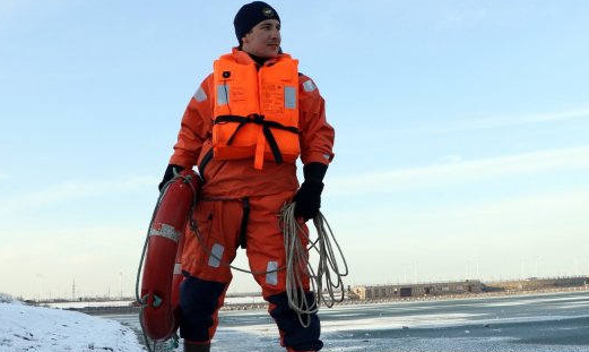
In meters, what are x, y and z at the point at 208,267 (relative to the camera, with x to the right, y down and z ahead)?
(-0.45, 0.49, 3.74)

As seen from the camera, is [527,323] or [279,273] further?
[527,323]

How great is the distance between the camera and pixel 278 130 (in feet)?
12.0

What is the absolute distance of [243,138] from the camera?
3.63m

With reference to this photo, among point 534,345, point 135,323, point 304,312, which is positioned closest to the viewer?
point 304,312

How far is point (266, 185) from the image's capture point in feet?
12.1

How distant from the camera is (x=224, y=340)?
12.5 m

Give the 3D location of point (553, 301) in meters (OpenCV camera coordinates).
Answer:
(13.01, 6.32, 33.83)

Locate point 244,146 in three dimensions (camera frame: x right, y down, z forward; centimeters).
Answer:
(-26, -15, 363)

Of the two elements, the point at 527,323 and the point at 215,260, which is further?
the point at 527,323

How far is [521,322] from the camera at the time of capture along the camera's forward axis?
47.7 ft

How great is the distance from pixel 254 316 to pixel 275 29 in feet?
89.1

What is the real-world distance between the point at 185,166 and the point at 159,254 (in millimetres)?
613

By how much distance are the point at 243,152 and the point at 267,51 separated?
65 centimetres

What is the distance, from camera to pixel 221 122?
369 cm

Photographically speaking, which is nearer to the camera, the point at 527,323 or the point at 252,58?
the point at 252,58

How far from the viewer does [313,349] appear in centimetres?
364

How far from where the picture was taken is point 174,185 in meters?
3.72

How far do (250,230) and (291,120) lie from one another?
0.62m

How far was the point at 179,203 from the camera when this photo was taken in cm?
366

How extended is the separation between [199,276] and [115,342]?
4.73 meters

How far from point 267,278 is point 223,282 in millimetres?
329

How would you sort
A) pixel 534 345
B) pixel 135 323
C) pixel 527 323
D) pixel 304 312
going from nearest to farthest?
pixel 304 312 < pixel 534 345 < pixel 527 323 < pixel 135 323
